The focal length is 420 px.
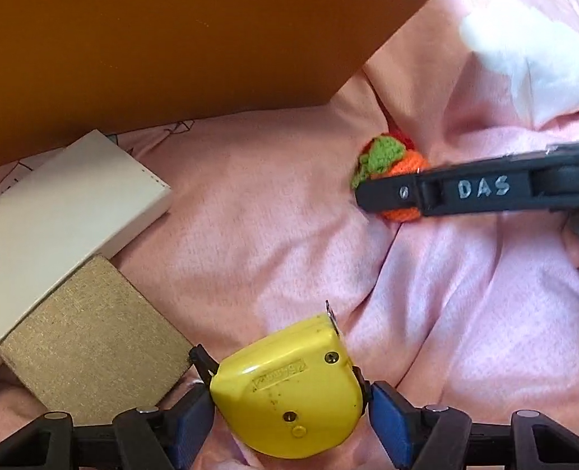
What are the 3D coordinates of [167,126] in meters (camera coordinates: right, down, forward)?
(-0.069, -0.063, 0.227)

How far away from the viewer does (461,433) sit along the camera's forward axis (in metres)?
0.083

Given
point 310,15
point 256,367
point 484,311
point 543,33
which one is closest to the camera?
point 256,367

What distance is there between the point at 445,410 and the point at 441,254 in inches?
5.65

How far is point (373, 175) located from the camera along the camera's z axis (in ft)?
0.750

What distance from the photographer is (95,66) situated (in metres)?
0.156

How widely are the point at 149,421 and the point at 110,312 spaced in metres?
0.068

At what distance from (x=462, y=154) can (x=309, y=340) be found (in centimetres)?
22.2

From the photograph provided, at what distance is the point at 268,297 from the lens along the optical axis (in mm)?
205

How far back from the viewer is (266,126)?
0.811 feet

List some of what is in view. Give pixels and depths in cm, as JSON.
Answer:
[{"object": "tan box", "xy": [92, 331], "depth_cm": 14.4}, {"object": "fruit", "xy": [383, 158], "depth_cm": 22.4}, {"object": "yellow tape measure", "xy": [288, 398], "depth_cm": 12.9}, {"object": "cream flat box", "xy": [13, 264], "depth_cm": 14.5}]

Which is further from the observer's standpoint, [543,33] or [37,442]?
[543,33]

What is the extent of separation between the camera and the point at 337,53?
0.736ft

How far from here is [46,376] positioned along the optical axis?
0.126 meters

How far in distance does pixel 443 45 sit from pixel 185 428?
0.279 m

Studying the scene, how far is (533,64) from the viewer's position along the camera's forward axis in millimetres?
247

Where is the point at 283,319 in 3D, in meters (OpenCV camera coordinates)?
(-0.003, 0.042, 0.203)

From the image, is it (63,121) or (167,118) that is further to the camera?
(167,118)
